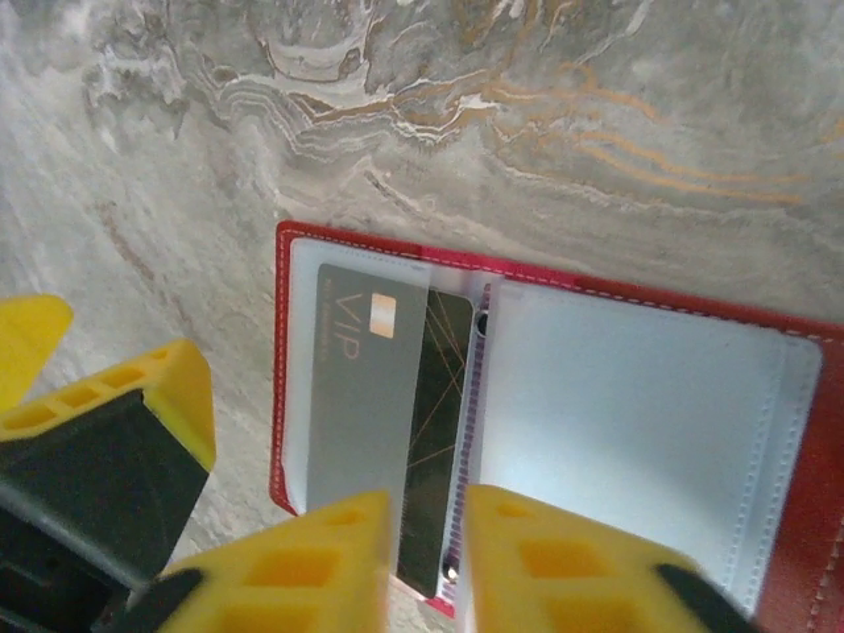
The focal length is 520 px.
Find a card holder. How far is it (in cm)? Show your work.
Pixel: (657, 421)
Edge pixels: (483, 395), (789, 479)
Size in the image = √((789 − 483)² + (479 − 395)²) = 317 px
Actual size ≈ 6.6 cm
Depth = focal length × actual size / size in the image = 520 × 6.6 / 317 = 10.8 cm
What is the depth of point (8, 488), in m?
0.109
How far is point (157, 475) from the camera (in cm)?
13.9
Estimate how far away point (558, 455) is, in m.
0.123
